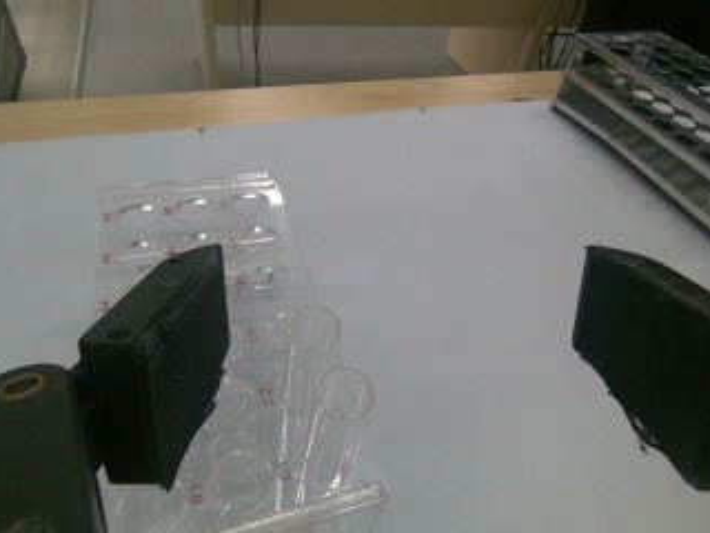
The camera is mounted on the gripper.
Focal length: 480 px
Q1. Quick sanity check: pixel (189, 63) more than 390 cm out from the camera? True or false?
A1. False

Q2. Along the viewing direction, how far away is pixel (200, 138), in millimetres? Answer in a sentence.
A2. Pixel (200, 138) appears at a camera distance of 372 mm.

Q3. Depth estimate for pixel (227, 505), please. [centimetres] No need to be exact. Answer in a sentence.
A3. The estimated depth of pixel (227, 505) from the camera is 13 cm.

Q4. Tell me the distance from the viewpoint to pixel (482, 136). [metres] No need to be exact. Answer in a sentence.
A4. The depth of pixel (482, 136) is 0.43 m.

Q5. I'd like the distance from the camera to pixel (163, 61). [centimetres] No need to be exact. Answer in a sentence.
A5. Along the camera's viewing axis, pixel (163, 61) is 193 cm out.

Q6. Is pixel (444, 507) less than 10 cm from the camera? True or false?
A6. False

